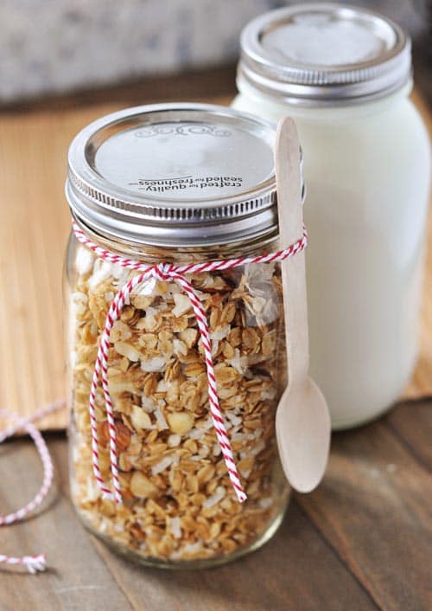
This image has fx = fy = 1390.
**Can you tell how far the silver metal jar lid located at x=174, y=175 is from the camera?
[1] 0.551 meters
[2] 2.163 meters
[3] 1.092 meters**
[1] 0.551 meters

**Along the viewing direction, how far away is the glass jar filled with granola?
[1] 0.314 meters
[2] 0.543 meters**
[2] 0.543 meters

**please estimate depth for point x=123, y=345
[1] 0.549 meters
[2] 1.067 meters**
[1] 0.549 meters

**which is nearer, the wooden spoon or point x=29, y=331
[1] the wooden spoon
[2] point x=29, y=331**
[1] the wooden spoon

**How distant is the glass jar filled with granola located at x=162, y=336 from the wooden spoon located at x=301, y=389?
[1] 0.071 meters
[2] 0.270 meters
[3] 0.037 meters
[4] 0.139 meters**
[1] 0.071 meters

